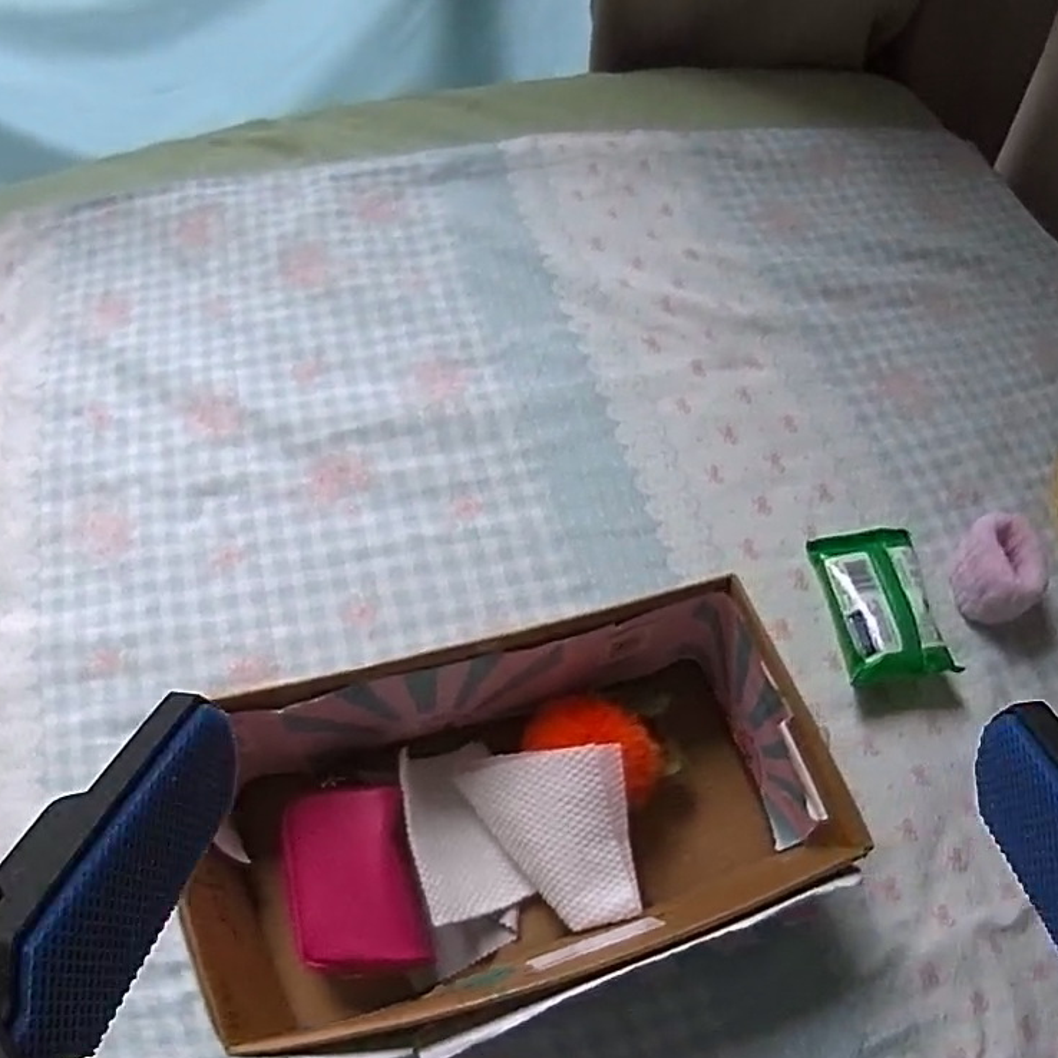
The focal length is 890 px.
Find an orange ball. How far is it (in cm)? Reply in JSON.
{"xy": [581, 717], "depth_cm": 45.3}
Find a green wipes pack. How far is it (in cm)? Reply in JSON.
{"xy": [868, 575], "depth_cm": 56.9}
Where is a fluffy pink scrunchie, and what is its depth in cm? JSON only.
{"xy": [995, 568], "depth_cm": 54.5}
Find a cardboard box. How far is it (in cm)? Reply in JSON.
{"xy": [756, 827], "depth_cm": 47.8}
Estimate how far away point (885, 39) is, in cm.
96.4
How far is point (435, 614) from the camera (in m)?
0.542
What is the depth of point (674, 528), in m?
0.598
